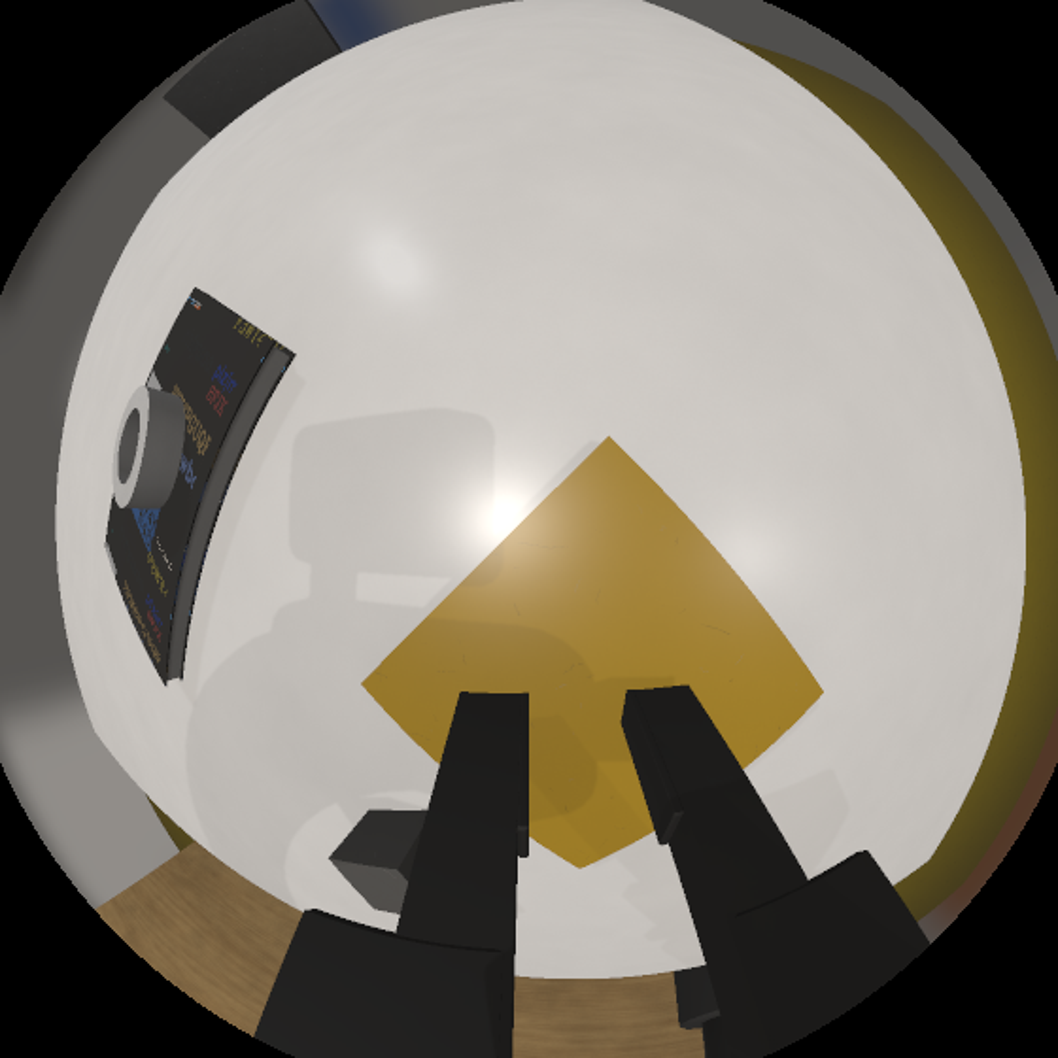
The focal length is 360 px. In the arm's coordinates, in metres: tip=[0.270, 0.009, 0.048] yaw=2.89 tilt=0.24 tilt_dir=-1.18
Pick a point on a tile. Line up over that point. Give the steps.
Tile: at (592, 637)
Where the gripper would land: (577, 696)
Offset right in the image: about 0.002 m
Offset up in the image: about 0.015 m
Image right, in the arm's axes = (cos(yaw), sin(yaw)) = (cos(2.89), sin(2.89)) = (-0.969, 0.249)
Image up, in the arm's axes = (-sin(yaw), cos(yaw)) = (-0.249, -0.969)
Move = offset right * image right + offset up * image up = 0.002 * (-0.969, 0.249) + 0.015 * (-0.249, -0.969) = (-0.006, -0.014) m
New position = tip + move = (0.270, 0.009) + (-0.006, -0.014) = (0.264, -0.005) m
Distance to move = sqrt((-0.006)^2 + (-0.014)^2) = 0.015 m
Lined up before moving (within 0.02 m)? 0.015 < 0.02, so yes
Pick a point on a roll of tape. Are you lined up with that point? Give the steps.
Roll of tape: at (152, 452)
Where the gripper would land: (577, 696)
Offset right in the image: about -0.150 m
Offset up in the image: about 0.067 m
Image right, in the arm's axes = (cos(yaw), sin(yaw)) = (cos(2.89), sin(2.89)) = (-0.969, 0.249)
Image up, in the arm's axes = (-sin(yaw), cos(yaw)) = (-0.249, -0.969)
Move = offset right * image right + offset up * image up = -0.150 * (-0.969, 0.249) + 0.067 * (-0.249, -0.969) = (0.129, -0.102) m
New position = tip + move = (0.270, 0.009) + (0.129, -0.102) = (0.399, -0.093) m
Distance to move = sqrt(0.129^2 + (-0.102)^2) = 0.164 m
Lined up (within 0.02 m)? 0.164 >= 0.02, so no
